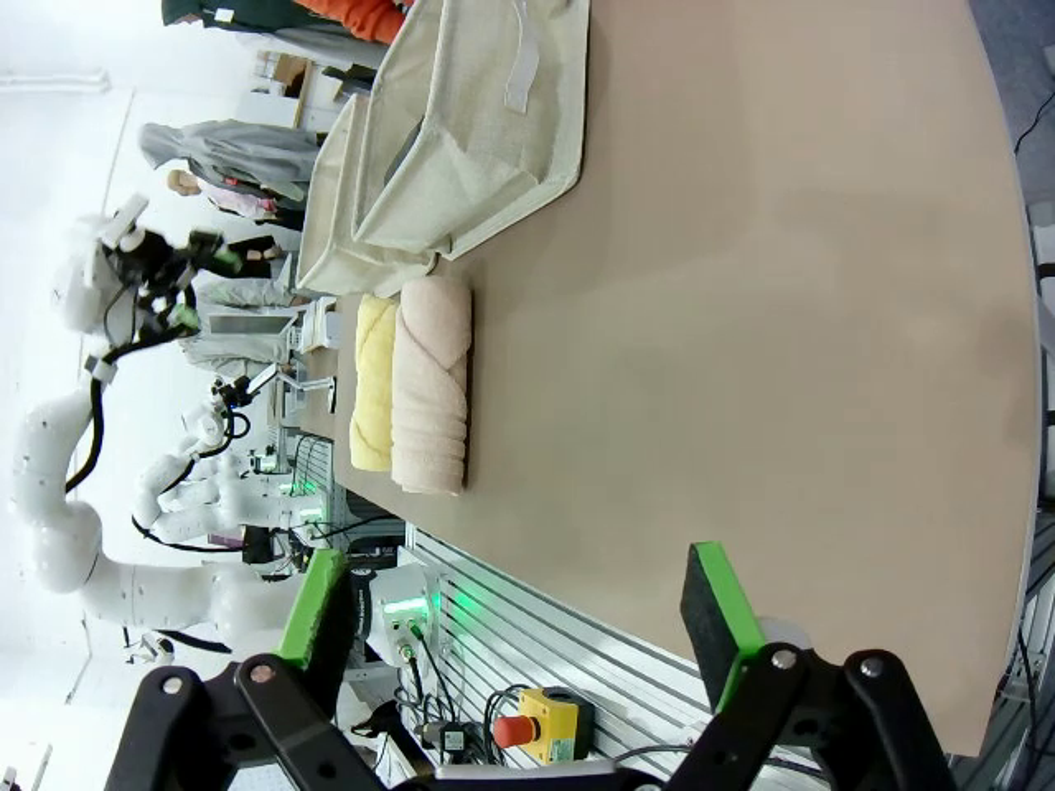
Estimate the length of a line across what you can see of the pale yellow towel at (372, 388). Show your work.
Real size ≈ 21.4 cm
Endpoints: (369, 470), (376, 297)
Size in the image = √((376 − 369)² + (470 − 297)²) = 173 px
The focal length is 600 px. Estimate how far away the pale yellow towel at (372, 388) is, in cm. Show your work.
Distance = focal length × real size / size in the image = 600 × 21.4 / 173 = 74.2 cm
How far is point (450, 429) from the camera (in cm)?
57.0
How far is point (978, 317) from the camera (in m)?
0.186
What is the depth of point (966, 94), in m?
0.180
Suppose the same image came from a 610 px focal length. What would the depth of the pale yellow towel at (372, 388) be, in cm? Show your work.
Distance = focal length × real size / size in the image = 610 × 21.4 / 173 = 75.5 cm
